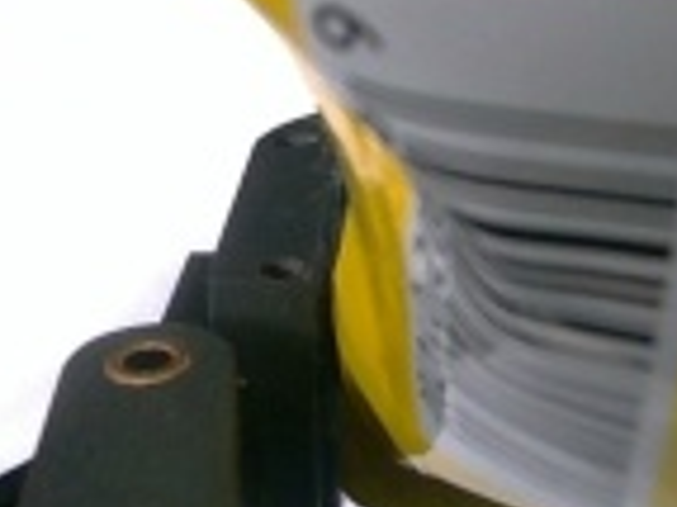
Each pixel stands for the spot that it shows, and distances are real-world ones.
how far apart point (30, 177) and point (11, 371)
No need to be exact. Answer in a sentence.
Point (11, 371) lies at a distance from point (30, 177) of about 72 millimeters.

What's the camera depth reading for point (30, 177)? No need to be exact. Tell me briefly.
The distance from the camera to point (30, 177) is 334 millimeters.

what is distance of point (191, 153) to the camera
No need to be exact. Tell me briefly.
Point (191, 153) has a depth from the camera of 306 millimeters.

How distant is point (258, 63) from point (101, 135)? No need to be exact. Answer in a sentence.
The direct distance between point (101, 135) and point (258, 63) works out to 55 millimeters.

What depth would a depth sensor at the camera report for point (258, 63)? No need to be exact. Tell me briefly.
Point (258, 63) has a depth from the camera of 317 millimeters.

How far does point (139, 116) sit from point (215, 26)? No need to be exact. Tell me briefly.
Point (215, 26) and point (139, 116) are 39 millimeters apart.

